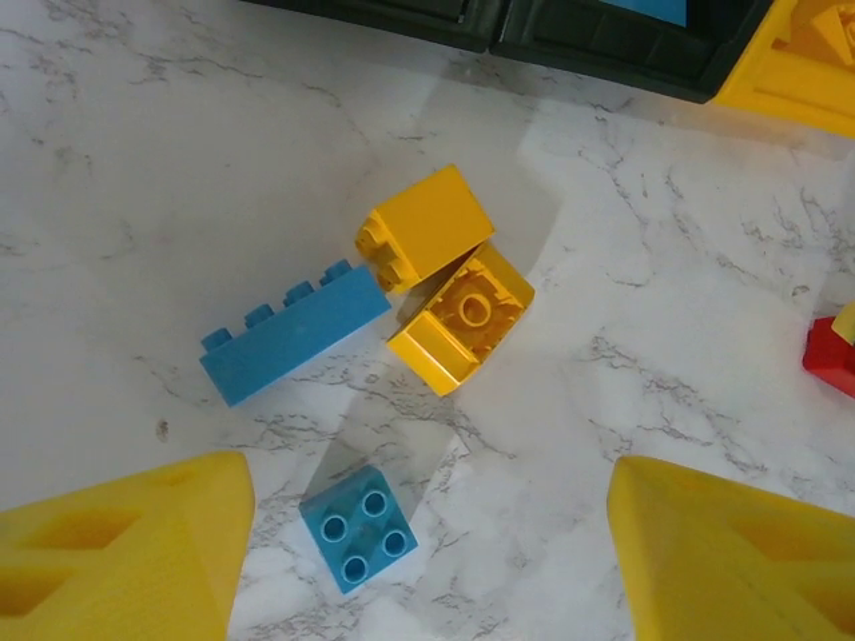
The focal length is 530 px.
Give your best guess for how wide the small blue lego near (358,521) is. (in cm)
About 3.2 cm.
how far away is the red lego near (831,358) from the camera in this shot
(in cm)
About 28.2 cm.
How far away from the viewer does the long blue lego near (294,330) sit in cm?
About 17.4 cm.
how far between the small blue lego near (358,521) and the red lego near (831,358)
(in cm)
About 26.8 cm.
